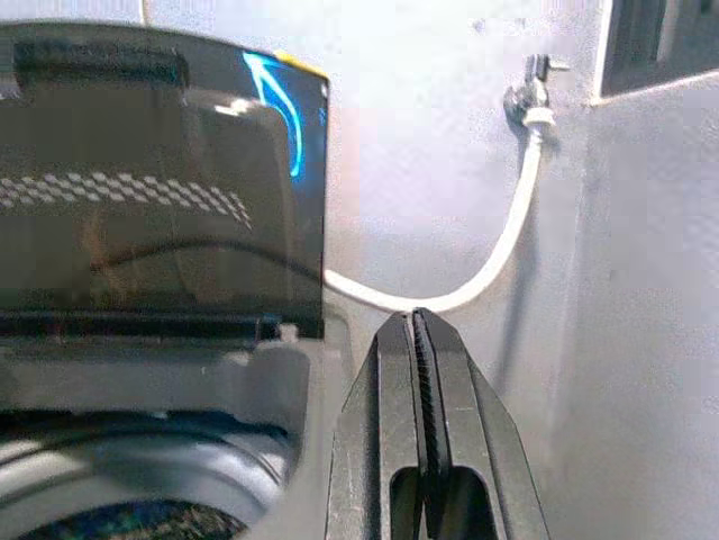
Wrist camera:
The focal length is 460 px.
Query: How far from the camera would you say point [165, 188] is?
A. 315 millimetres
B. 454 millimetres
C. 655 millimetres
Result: B
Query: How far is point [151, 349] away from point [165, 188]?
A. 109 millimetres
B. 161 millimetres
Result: B
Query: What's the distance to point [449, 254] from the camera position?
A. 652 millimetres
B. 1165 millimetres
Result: A
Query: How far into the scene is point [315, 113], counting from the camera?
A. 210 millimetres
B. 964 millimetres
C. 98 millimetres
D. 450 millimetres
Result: D
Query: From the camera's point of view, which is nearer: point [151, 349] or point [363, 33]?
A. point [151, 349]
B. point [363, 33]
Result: A
